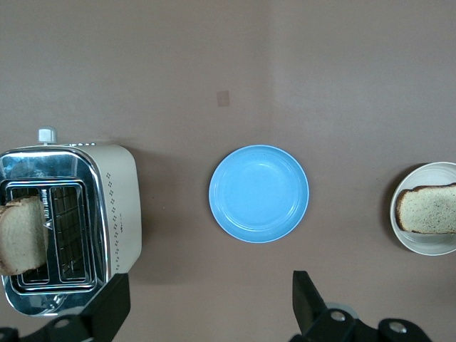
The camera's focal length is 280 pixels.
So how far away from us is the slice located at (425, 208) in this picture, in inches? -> 22.1
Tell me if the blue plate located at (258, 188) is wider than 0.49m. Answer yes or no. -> no
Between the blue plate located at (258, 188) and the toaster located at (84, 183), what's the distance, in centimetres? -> 31.6
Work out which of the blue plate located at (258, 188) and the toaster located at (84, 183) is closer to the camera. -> toaster
